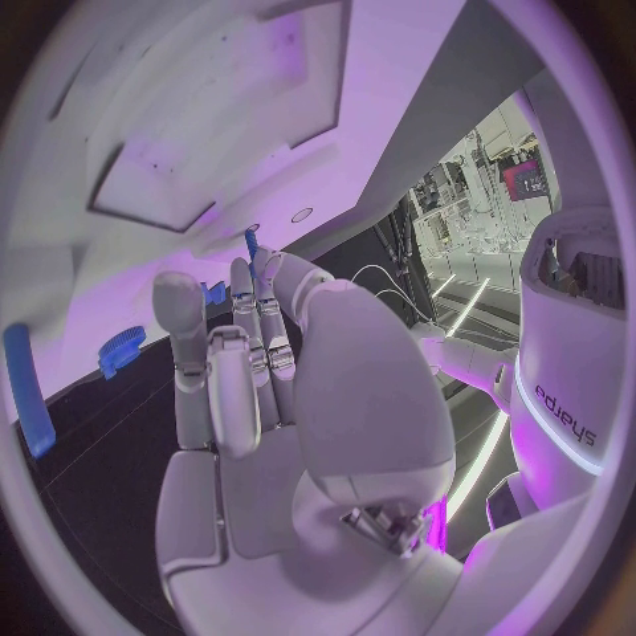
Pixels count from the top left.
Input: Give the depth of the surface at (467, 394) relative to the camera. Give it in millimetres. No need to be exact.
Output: 2520 mm
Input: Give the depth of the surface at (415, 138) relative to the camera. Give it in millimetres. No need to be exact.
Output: 111 mm
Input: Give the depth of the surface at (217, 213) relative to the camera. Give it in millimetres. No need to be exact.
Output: 79 mm
